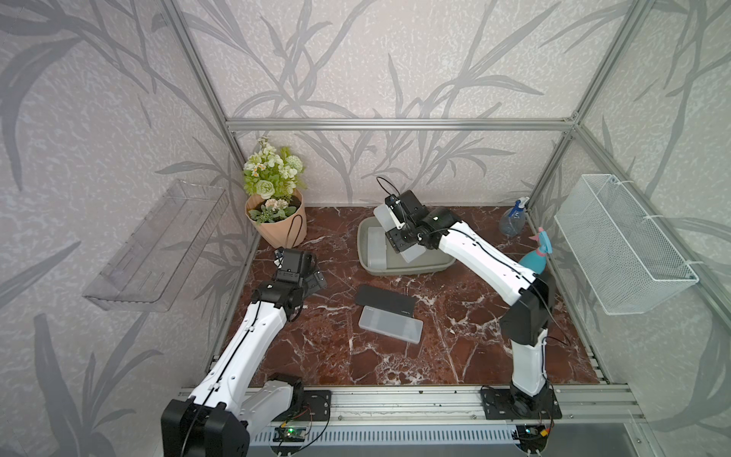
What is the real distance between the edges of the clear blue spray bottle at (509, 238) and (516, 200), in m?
0.179
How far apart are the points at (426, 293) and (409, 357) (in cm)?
22.0
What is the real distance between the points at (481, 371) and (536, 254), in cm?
40.8
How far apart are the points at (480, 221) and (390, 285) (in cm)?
49.2
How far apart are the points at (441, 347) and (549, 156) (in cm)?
83.1
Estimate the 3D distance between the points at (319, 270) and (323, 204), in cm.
56.1
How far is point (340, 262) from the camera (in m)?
1.049
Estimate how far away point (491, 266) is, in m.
0.520
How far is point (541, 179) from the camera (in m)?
1.148
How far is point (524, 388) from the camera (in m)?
0.636
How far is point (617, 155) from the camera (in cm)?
82.1
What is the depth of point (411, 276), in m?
1.014
